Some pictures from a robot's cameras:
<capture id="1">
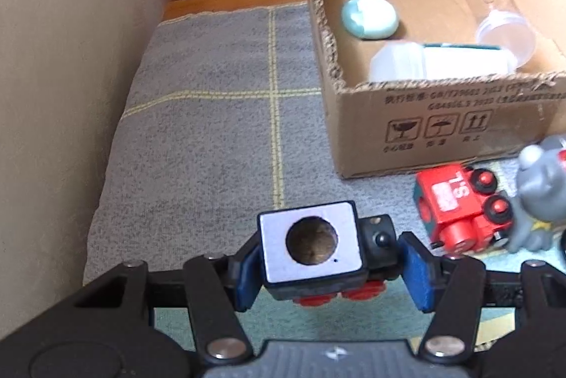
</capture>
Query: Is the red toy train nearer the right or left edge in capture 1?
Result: right
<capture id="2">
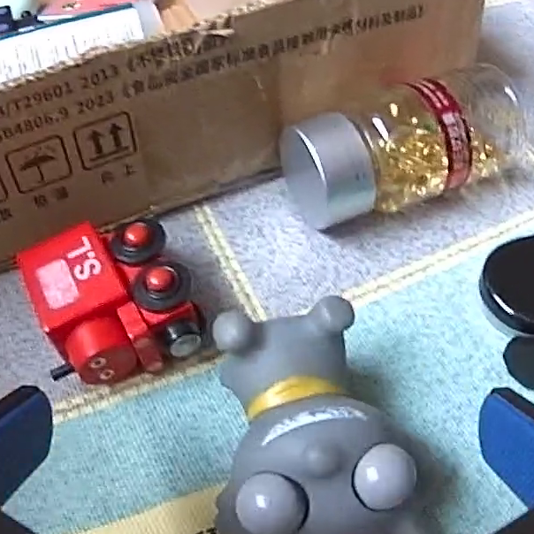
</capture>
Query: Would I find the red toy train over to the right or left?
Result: left
